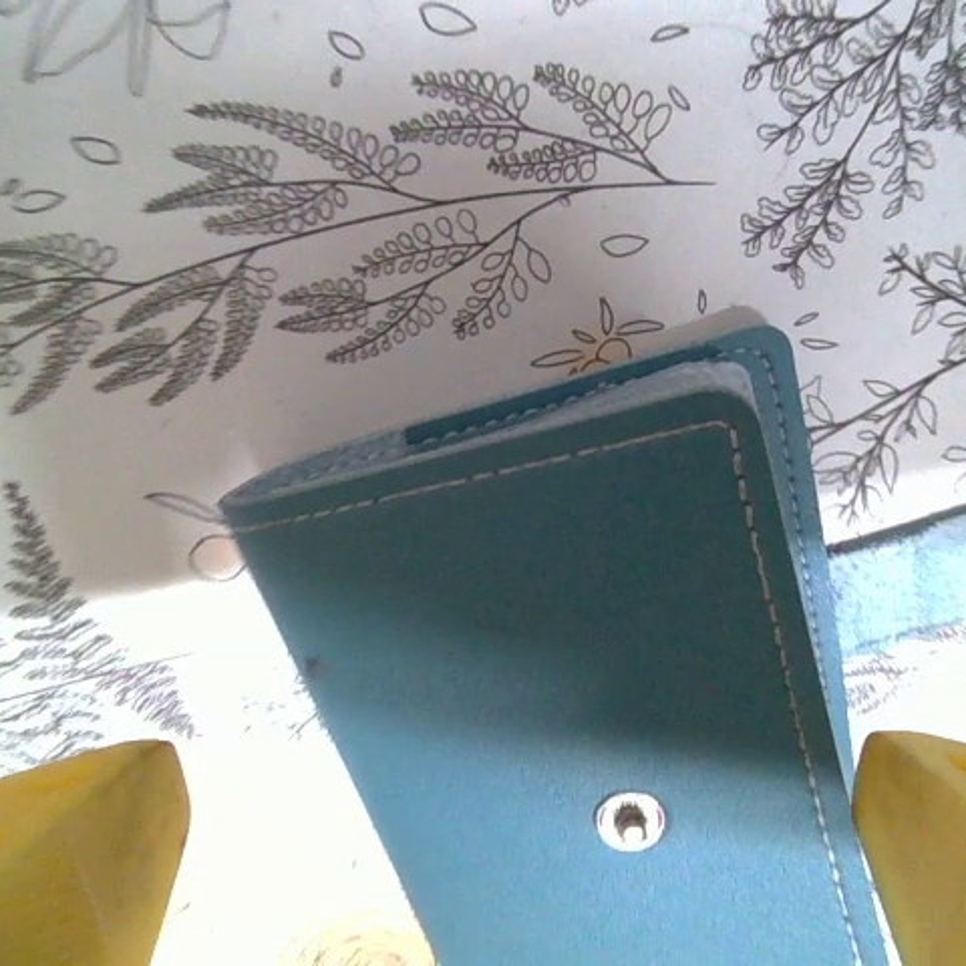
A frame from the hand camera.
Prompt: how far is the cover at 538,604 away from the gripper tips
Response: 2.1 cm

